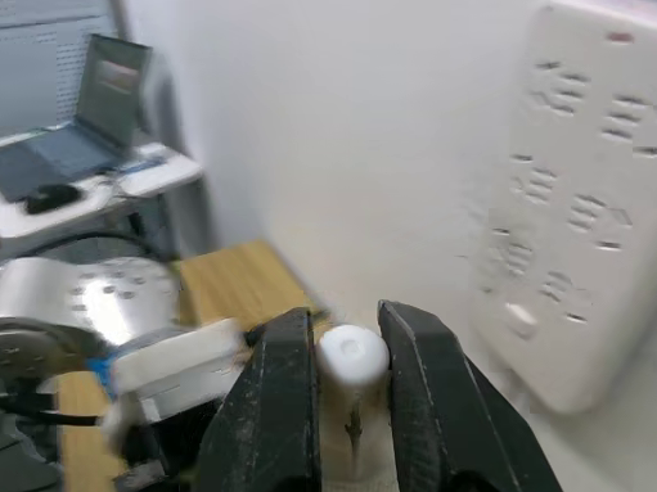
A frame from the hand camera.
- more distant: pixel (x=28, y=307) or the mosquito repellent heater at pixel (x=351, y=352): Pixel (x=28, y=307).
